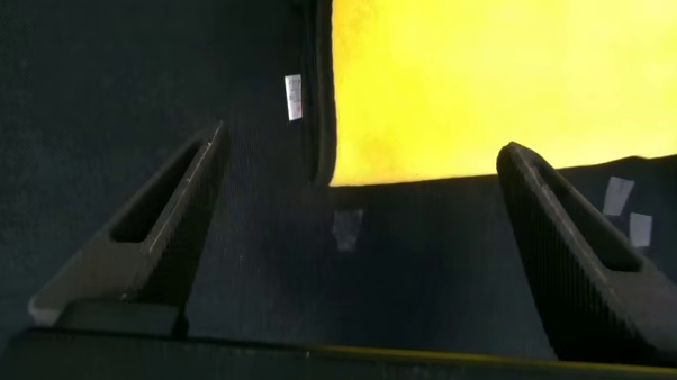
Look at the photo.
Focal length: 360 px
Camera-to-spot at <411, 145> range? Roughly is fine.
The picture puts the spot at <411, 145> at a depth of 0.21 m.
At what distance from the camera does the spot at <670, 143> appear? Roughly is fine.
The spot at <670, 143> appears at a camera distance of 0.25 m.
depth of the spot at <540, 180>
Roughly is fine.
Looking through the camera, the spot at <540, 180> is about 0.11 m away.
Estimate the camera's range to the spot at <424, 261>. Roughly is fine.
From the lens, the spot at <424, 261> is about 0.24 m away.
Looking at this photo, is the spot at <348, 259> or the spot at <607, 299> farther from where the picture was taken?
Of the spot at <348, 259> and the spot at <607, 299>, the camera is farther from the spot at <348, 259>.
Based on this photo, what's the distance between the spot at <670, 143> and the spot at <411, 145>? Roughly is fine.
Measured point to point, the spot at <670, 143> and the spot at <411, 145> are 0.19 m apart.
